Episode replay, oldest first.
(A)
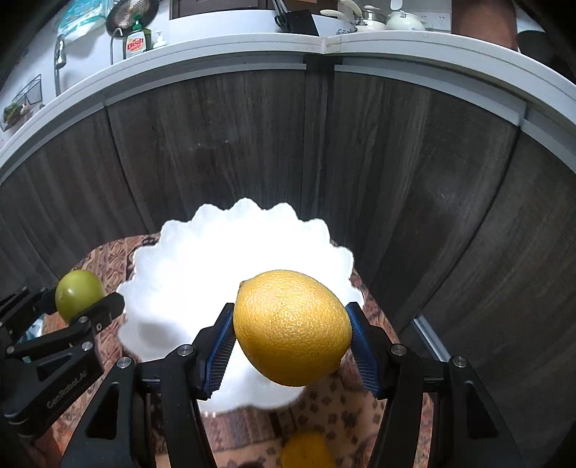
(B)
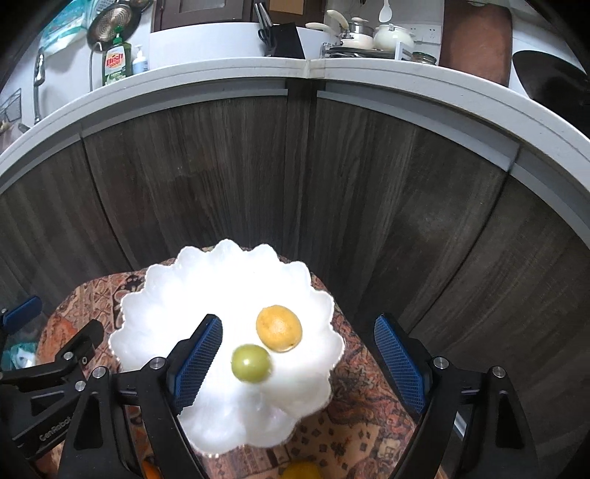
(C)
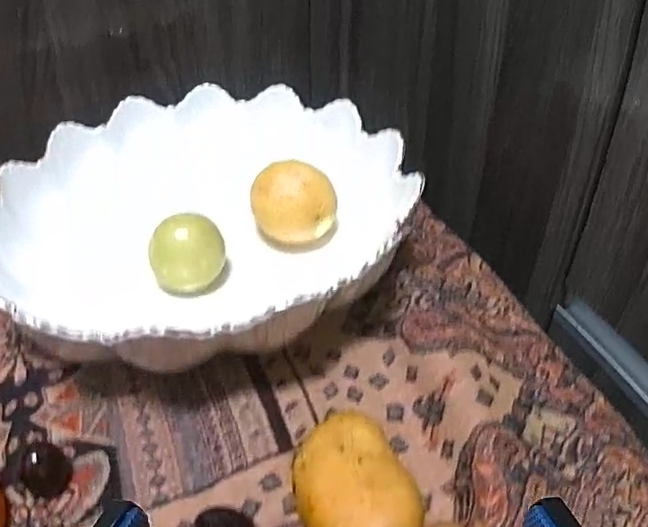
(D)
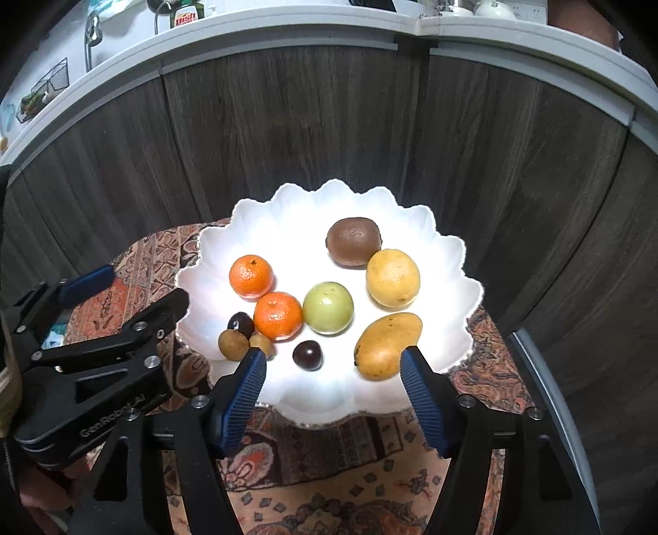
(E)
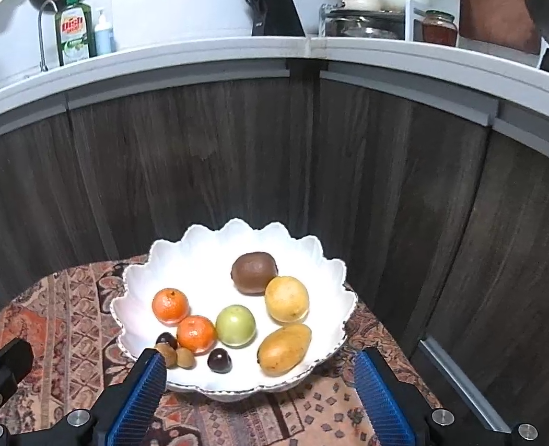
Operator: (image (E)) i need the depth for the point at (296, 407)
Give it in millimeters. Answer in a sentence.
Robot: The image puts the point at (296, 407) at a depth of 292 mm.
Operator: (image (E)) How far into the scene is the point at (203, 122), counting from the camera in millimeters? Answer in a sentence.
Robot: The point at (203, 122) is at a depth of 543 mm.
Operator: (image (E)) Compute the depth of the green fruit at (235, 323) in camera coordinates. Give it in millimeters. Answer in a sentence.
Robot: From the look of it, the green fruit at (235, 323) is 341 mm from the camera.
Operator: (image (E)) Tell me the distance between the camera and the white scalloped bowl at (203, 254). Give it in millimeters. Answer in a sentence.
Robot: Measured from the camera, the white scalloped bowl at (203, 254) is 459 mm away.
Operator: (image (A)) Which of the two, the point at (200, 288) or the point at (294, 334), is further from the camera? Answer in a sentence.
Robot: Depth comparison of the point at (200, 288) and the point at (294, 334): the farther is the point at (200, 288).
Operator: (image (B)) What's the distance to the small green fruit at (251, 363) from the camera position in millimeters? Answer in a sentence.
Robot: The range from the camera to the small green fruit at (251, 363) is 215 mm.
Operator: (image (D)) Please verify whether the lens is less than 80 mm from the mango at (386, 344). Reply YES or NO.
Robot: NO
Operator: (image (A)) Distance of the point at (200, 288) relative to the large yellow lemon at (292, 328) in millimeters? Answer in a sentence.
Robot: Between the large yellow lemon at (292, 328) and the point at (200, 288), the distance is 239 mm.
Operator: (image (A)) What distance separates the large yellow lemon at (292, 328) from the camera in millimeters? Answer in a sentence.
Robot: The estimated depth of the large yellow lemon at (292, 328) from the camera is 80 mm.
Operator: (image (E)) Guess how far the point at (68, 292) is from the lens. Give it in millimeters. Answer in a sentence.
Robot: Seen from the camera, the point at (68, 292) lies at a depth of 432 mm.
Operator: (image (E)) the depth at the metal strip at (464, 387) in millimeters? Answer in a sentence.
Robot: The image puts the metal strip at (464, 387) at a depth of 357 mm.
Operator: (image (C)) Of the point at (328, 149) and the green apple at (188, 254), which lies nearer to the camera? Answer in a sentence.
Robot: Between the green apple at (188, 254) and the point at (328, 149), the nearer to the camera turns out to be the green apple at (188, 254).
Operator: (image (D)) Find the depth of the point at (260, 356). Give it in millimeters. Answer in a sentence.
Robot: The distance between the camera and the point at (260, 356) comes out to 111 mm.
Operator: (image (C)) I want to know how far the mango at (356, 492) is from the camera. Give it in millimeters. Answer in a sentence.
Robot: The camera sees the mango at (356, 492) at a depth of 197 mm.
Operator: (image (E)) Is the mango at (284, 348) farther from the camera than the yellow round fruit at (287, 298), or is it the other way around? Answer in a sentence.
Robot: Between the mango at (284, 348) and the yellow round fruit at (287, 298), the greater distance from the camera belongs to the yellow round fruit.
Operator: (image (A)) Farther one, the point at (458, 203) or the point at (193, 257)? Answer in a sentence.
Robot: Given the point at (458, 203) and the point at (193, 257), the farther one from the lens is the point at (193, 257).
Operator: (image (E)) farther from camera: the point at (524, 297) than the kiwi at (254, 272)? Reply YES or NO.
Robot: NO
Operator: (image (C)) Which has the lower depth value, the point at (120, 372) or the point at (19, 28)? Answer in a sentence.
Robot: Between the point at (19, 28) and the point at (120, 372), the nearer to the camera turns out to be the point at (120, 372).
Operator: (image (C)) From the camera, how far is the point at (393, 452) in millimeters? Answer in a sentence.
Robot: From where the picture was taken, the point at (393, 452) is about 226 mm away.
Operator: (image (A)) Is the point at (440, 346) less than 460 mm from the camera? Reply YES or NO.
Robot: YES
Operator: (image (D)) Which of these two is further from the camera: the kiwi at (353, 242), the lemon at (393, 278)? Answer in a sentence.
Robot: Of the kiwi at (353, 242) and the lemon at (393, 278), the one farther from the camera is the kiwi.
